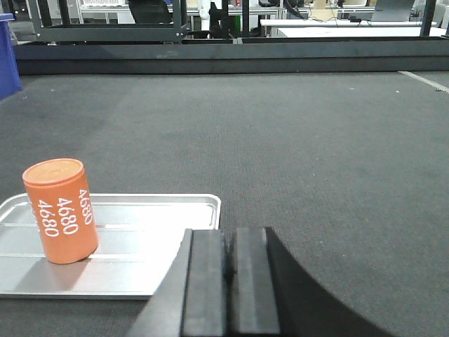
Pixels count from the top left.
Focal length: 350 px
> Measure the orange capacitor for me, longest side.
[A] 9.2 centimetres [B] 4.2 centimetres [C] 1.9 centimetres [D] 20.2 centimetres
A
> between the shallow silver tray and the orange capacitor which is further from camera
[A] the shallow silver tray [B] the orange capacitor
A
